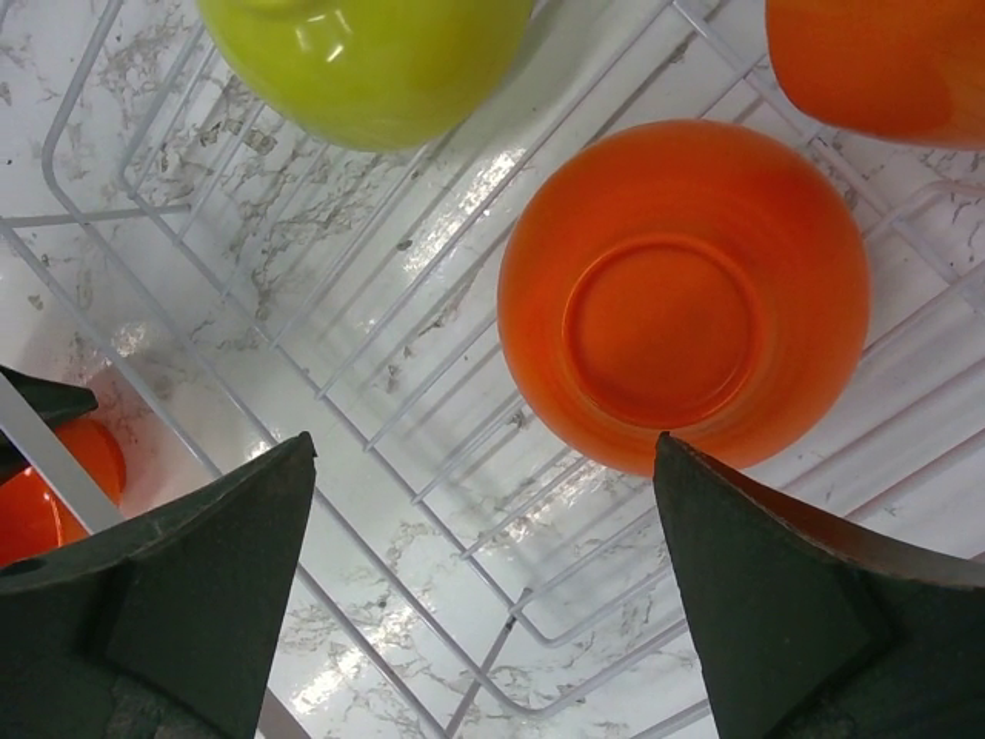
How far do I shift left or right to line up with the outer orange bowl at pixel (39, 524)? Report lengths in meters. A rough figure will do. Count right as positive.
-0.23
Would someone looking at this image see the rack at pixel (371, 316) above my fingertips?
yes
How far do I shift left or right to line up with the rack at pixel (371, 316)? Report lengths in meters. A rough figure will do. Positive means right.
-0.05
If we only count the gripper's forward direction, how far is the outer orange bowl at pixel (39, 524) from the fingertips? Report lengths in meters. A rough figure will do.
0.06
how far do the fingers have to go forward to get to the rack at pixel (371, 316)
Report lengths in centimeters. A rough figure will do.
11
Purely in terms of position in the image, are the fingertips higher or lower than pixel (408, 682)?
higher
